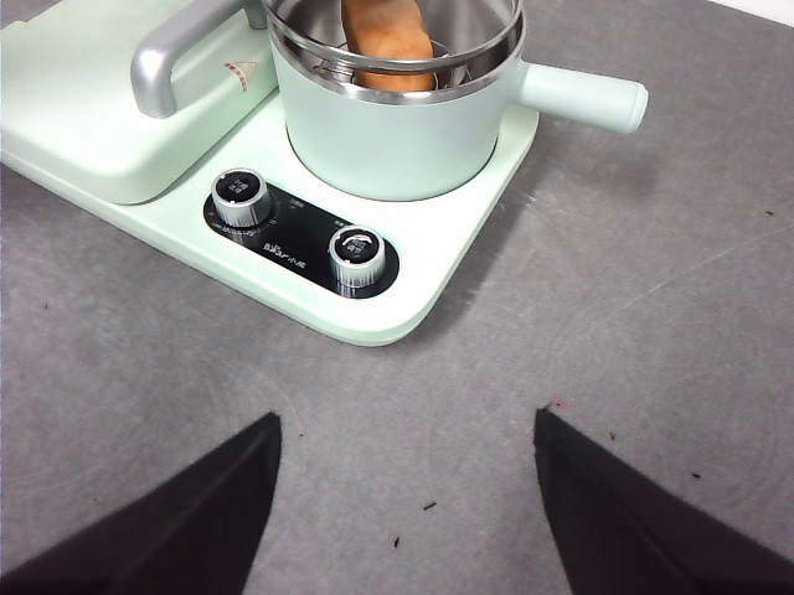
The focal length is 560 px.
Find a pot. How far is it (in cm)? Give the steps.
Pixel: (385, 145)
Edge pixels: (283, 100), (646, 100)
Size in pixels = 646 - 283 = 363 px
Physical size ≈ 22.2 cm
Distance from the camera = focal length * physical size / size in pixels = 560 * 22.2 / 363 = 34.2 cm
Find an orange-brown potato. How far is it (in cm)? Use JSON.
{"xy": [381, 27], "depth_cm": 33.7}
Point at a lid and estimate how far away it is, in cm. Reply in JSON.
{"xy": [78, 130], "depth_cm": 34.3}
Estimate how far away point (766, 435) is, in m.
0.359
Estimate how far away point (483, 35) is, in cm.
37.6
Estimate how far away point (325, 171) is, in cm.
36.8
